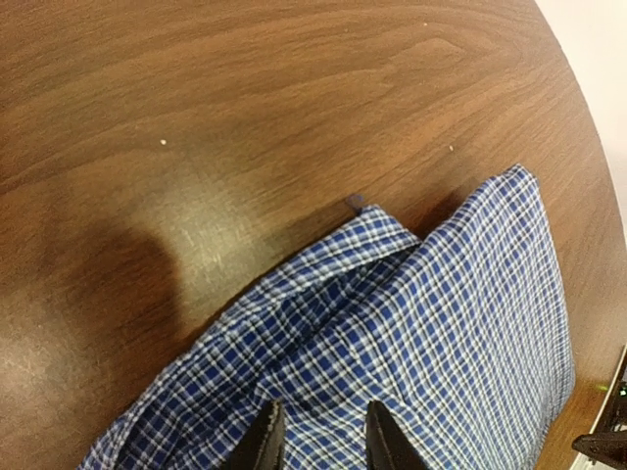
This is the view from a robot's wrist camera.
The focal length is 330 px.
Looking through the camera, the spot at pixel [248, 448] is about 6.5 cm away.
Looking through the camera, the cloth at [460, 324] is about 12.4 cm away.
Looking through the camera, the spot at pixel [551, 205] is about 22.7 cm away.
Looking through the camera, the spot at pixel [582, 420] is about 26.5 cm away.
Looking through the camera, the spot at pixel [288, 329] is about 11.9 cm away.
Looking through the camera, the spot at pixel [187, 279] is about 11.0 cm away.
